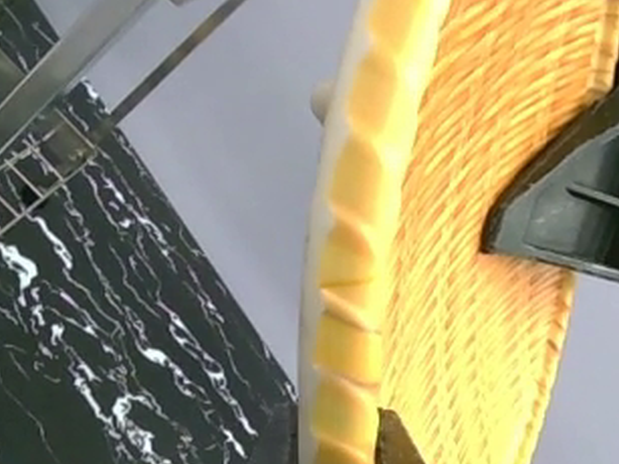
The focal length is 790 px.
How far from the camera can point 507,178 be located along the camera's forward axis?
22.7 cm

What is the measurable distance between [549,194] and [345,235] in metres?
0.140

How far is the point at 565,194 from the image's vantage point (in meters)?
0.233

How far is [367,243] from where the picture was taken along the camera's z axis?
0.104m

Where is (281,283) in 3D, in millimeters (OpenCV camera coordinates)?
(-31, 58, 881)

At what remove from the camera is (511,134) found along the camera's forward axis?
220 millimetres

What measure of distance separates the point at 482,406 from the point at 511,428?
0.028 m

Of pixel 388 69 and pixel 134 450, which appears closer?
pixel 388 69

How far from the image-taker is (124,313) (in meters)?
0.702

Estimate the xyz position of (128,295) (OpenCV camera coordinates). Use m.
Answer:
(-0.164, 0.059, 0.724)

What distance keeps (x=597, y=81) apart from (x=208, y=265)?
2.148 feet

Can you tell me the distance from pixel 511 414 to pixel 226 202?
25.69 inches

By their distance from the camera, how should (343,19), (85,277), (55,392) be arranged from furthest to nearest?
1. (343,19)
2. (85,277)
3. (55,392)

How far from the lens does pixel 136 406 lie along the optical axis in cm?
64.3

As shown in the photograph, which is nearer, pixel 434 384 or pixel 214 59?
pixel 434 384

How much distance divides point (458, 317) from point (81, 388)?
0.454m

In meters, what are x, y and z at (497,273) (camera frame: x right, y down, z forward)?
(0.058, 0.013, 0.240)

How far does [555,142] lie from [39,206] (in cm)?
55.6

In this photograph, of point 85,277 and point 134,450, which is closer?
point 134,450

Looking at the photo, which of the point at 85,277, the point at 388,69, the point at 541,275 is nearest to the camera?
the point at 388,69

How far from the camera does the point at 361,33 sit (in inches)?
4.30

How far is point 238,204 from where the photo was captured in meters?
0.885

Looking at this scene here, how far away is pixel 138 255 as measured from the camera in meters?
0.773
